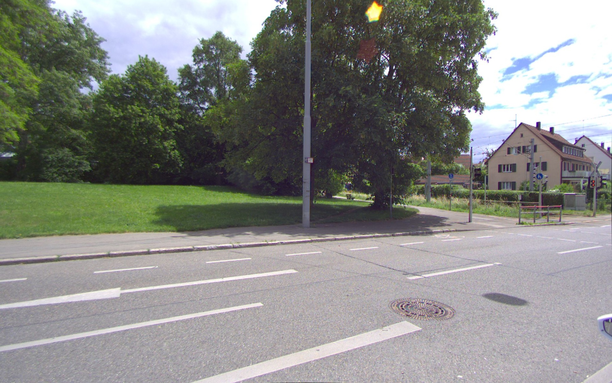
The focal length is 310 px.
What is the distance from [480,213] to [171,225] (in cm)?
1946

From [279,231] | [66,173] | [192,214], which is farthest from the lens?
[66,173]

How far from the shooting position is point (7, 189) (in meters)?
20.2

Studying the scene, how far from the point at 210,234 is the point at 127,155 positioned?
1133 inches

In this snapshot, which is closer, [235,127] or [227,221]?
[227,221]

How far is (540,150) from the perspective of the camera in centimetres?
4898

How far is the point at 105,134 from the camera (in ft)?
113

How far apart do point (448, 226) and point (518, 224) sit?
5029 millimetres

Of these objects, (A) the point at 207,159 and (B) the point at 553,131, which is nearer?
(A) the point at 207,159

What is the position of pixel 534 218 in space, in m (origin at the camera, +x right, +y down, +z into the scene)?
(13.71, 1.44, 19.05)

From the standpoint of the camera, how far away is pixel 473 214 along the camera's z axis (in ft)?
65.2

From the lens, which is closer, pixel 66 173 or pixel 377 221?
pixel 377 221

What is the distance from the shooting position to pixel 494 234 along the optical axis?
12.2m

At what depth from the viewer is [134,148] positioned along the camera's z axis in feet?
108

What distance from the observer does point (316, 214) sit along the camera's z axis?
52.7 ft

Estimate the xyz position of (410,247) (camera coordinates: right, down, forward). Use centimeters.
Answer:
(287, 144, 883)

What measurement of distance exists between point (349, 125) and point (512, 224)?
9.86m

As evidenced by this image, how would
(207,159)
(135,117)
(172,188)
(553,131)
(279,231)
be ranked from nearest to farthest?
1. (279,231)
2. (172,188)
3. (135,117)
4. (207,159)
5. (553,131)

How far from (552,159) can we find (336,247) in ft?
176

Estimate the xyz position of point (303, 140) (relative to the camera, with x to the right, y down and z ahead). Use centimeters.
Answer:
(-19, -205, 1252)

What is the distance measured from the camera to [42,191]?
20.4 meters

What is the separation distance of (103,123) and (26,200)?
20.5 m

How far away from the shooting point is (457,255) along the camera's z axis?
25.2ft
